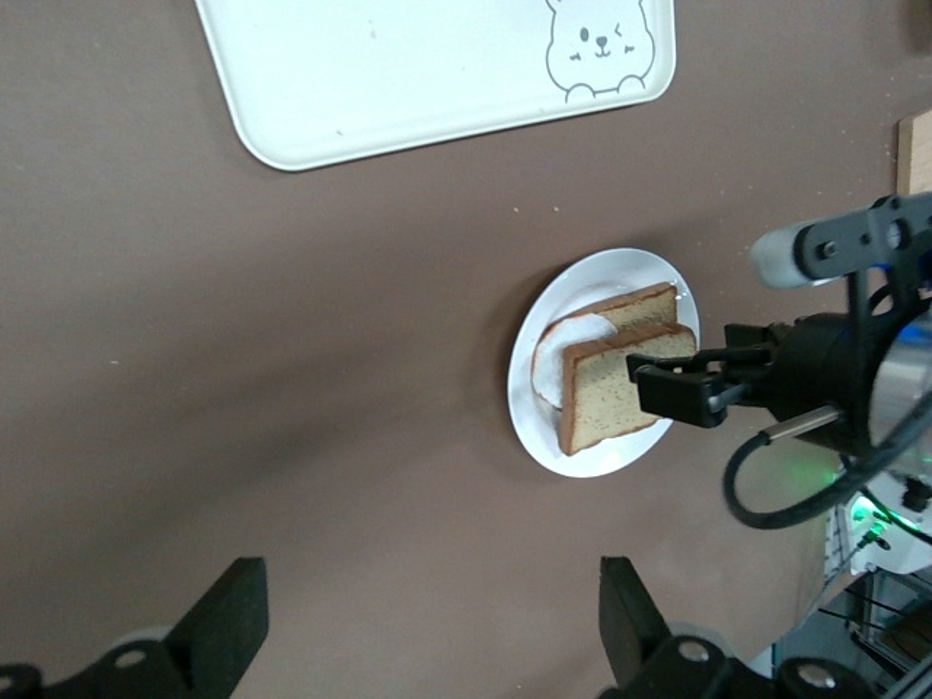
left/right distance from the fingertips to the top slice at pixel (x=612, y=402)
That's 5.5 inches to the right.
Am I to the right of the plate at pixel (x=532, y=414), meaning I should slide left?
no
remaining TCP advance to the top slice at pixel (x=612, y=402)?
Something like 13.9 inches.
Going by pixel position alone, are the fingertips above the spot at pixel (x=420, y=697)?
Yes.
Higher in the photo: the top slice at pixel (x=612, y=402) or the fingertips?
The top slice at pixel (x=612, y=402) is higher in the photo.
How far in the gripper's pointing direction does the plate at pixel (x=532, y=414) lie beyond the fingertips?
14.0 inches in the pointing direction.
